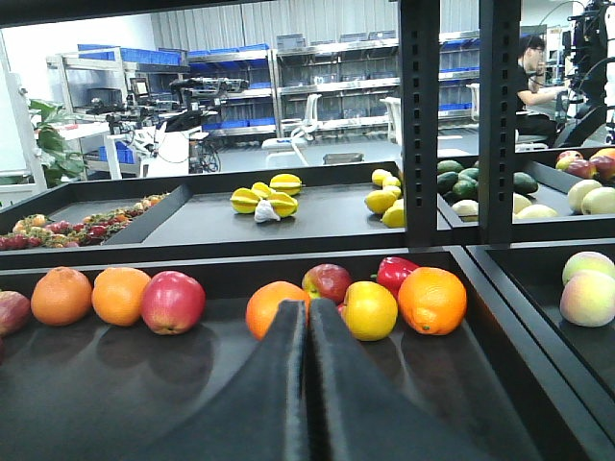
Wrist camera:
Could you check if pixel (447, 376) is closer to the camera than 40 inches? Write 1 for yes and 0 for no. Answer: 1
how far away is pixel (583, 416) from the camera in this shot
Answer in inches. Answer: 16.4 inches
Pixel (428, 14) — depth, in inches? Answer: 28.4 inches
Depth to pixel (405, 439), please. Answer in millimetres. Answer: 63 millimetres
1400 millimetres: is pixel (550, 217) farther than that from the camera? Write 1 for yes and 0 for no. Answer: 0
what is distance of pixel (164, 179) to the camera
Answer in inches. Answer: 63.4 inches
